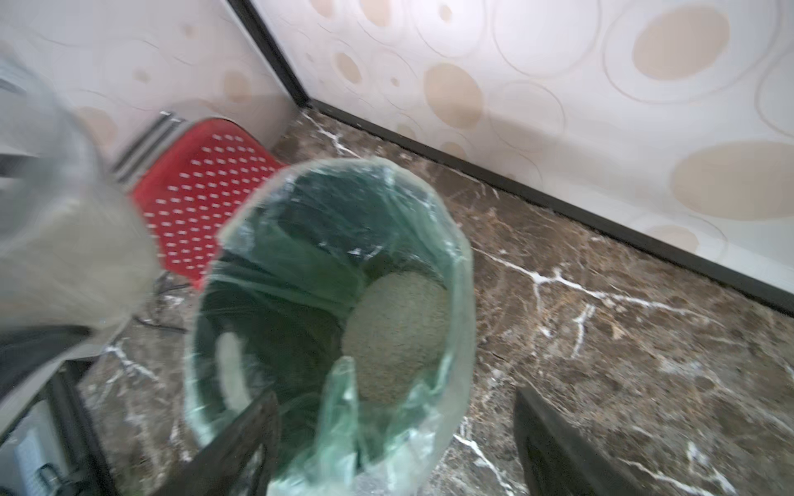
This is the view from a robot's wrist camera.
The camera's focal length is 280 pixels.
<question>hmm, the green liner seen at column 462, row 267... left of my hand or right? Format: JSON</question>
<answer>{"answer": "right"}</answer>
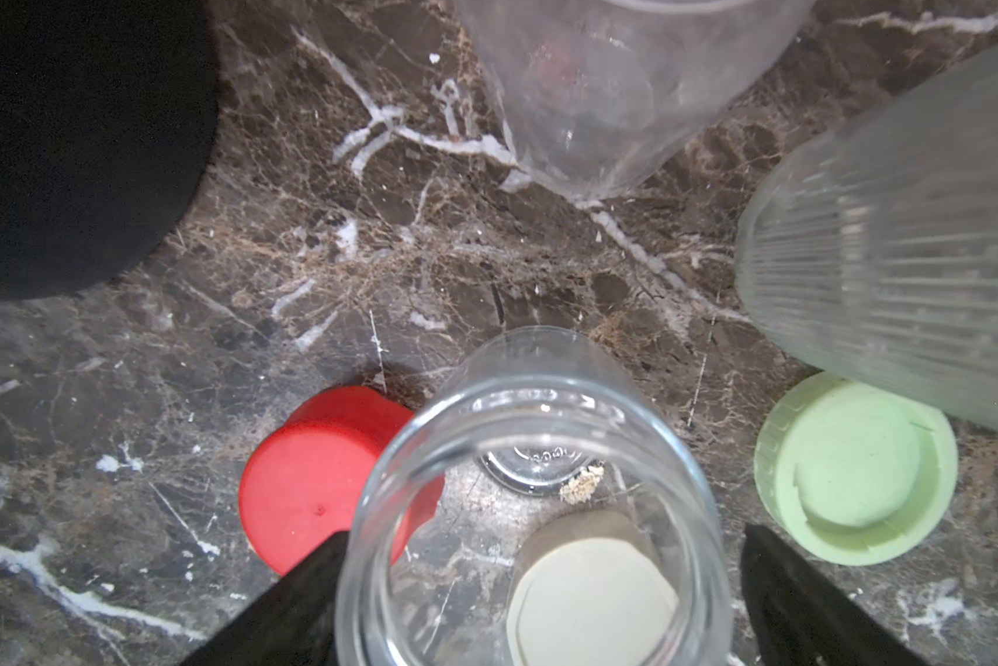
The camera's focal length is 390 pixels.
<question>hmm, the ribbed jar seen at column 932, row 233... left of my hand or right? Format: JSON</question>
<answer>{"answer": "right"}</answer>
